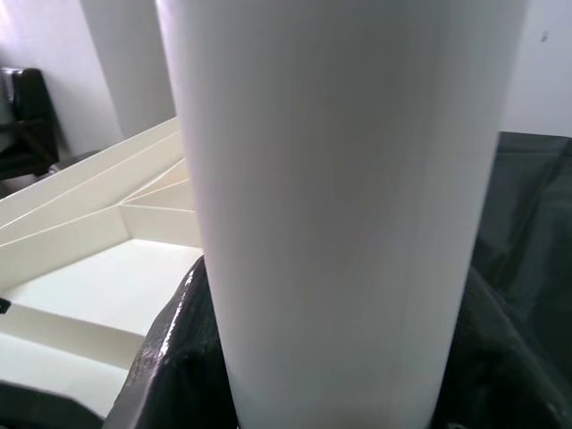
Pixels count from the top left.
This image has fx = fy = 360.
### I'd like to know which is nearer the camera: point [456, 349] or point [63, 276]. Reply in plain English.
That would be point [456, 349].

### In terms of distance from the camera, by what margin does point [15, 277] exceed point [269, 399]? Reply in plain English.
Point [15, 277] is farther by 21.4 centimetres.

### Q: distance between point [319, 374] and point [456, 349]? Reply in plain English.
I'd say 2.3 centimetres.

### How far does the camera sit from point [257, 416]? Reply in plain English.
Somewhere near 5.9 centimetres.

### So how far away from us is point [319, 374] in this picture? Reply in plain English.
It's 5.4 centimetres away.

### At what distance from the camera does point [308, 69] appear? Reply in plain English.
4.1 centimetres, roughly.

### need distance point [269, 399] to point [257, 416]
Reply in plain English.
About 0.5 centimetres, straight-line.

